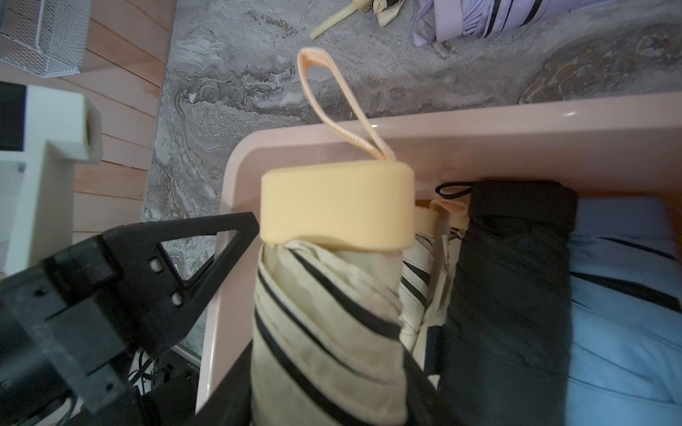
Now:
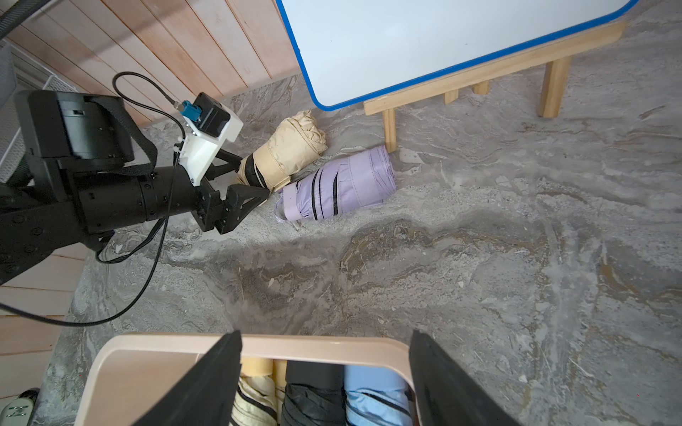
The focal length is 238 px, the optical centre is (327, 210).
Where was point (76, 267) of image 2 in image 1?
[148, 122]
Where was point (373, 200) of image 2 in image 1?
out of view
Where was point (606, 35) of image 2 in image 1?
out of view
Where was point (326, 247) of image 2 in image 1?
[494, 79]
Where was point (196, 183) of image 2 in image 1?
out of view
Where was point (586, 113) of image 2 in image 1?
out of view
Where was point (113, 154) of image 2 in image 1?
moved
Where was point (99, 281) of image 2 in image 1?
[177, 132]
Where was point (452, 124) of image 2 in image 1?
out of view
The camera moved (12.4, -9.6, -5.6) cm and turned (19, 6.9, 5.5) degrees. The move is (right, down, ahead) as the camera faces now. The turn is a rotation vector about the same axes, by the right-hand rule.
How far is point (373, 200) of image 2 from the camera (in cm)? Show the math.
Match in image 1: out of view, so can't triangulate
Depth by eye: about 30.9 cm
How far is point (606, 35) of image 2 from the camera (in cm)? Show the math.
Match in image 1: out of view, so can't triangulate
Depth by eye: about 20.6 cm
